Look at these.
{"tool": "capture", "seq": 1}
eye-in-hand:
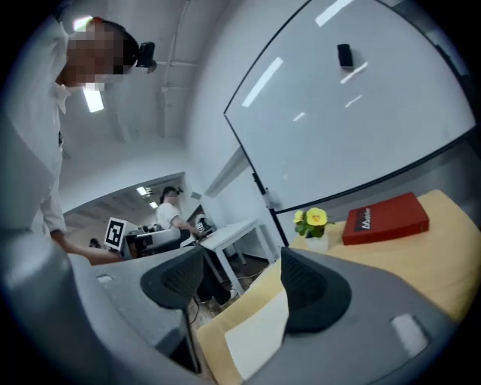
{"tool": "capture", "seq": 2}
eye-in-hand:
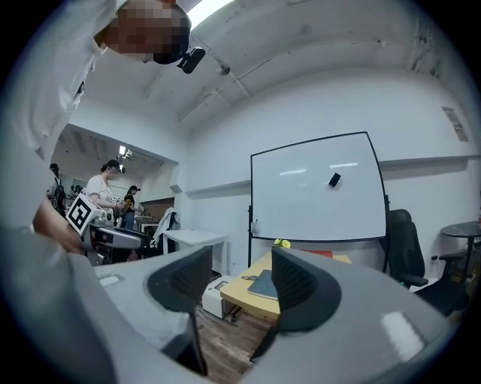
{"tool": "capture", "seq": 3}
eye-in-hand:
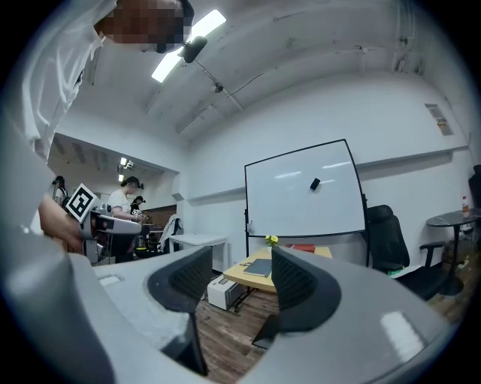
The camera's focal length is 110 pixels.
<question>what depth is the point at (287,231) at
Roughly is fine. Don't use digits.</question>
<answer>One hundred eight centimetres</answer>
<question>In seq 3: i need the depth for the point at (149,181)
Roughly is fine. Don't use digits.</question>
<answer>Four hundred eighty-two centimetres</answer>
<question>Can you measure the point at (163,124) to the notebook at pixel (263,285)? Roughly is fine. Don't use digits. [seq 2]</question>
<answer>Three hundred six centimetres</answer>
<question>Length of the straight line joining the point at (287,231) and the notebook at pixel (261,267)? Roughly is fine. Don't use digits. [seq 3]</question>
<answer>Fifty-nine centimetres</answer>
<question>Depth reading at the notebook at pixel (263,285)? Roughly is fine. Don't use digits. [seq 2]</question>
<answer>Forty-three centimetres</answer>
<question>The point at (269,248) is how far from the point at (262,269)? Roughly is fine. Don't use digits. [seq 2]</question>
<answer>Seventy-four centimetres</answer>
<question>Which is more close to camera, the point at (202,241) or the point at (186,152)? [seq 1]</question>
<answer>The point at (202,241)</answer>
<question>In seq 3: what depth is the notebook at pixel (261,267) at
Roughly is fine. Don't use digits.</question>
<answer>Sixty-two centimetres</answer>
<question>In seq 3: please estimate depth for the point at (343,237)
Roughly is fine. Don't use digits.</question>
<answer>Ninety-seven centimetres</answer>
